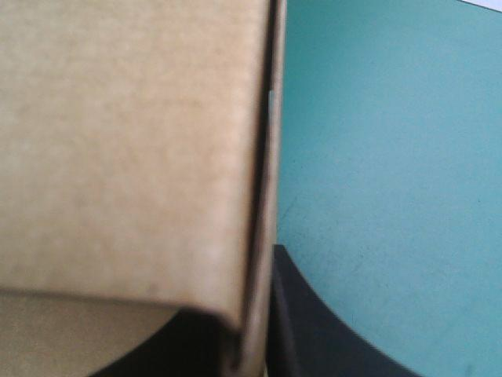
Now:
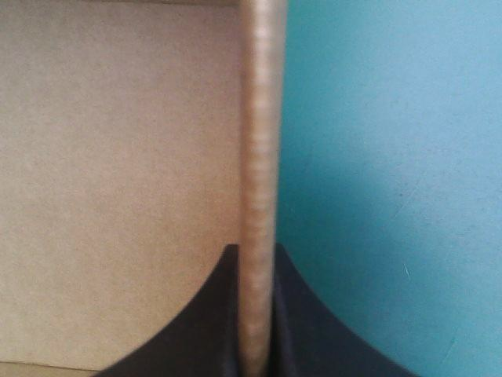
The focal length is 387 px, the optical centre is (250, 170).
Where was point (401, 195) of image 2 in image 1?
[359, 252]
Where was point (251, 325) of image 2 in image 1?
moved
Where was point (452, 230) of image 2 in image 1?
[395, 291]
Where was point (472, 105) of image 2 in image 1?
[427, 193]
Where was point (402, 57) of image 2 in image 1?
[381, 141]
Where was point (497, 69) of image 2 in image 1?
[450, 171]
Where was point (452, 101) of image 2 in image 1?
[413, 186]
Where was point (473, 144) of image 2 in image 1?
[423, 224]
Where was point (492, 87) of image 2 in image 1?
[445, 184]
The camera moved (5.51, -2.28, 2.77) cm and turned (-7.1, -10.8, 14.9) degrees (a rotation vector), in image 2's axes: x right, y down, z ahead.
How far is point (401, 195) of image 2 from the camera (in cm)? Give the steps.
In image 1: (359, 252)
Lens distortion: small
With the camera's turn undone = (359, 252) rotated by (7.1, 10.8, -14.9) degrees = (453, 165)
Disparity in x = 453 - 401 = 52 px
Pixels from centre = 453 - 250 = 203 px
Depth = (focal length × move right - pixels from centre × move ahead) / disparity = (387 × 5.51 - 203 × 2.77) / 52 = (2132.37 - 562.31) / 52 = 1570.06 / 52 = 30.2 cm
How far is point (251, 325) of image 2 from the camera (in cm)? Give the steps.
In image 1: it moved, so can't triangulate
Depth by eye ≈ 8.0 cm
